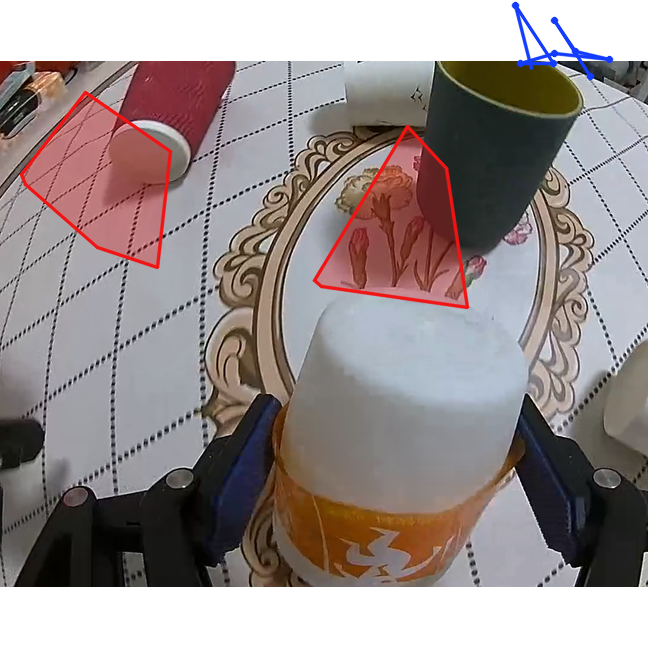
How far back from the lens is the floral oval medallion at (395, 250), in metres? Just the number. 0.221
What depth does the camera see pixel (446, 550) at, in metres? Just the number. 0.099
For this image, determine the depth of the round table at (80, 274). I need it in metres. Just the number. 0.232
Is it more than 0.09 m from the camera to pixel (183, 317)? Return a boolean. True
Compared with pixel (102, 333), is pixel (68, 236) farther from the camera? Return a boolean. True
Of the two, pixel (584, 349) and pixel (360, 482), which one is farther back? pixel (584, 349)
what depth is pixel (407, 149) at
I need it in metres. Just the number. 0.258
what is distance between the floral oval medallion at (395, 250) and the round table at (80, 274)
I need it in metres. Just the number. 0.214
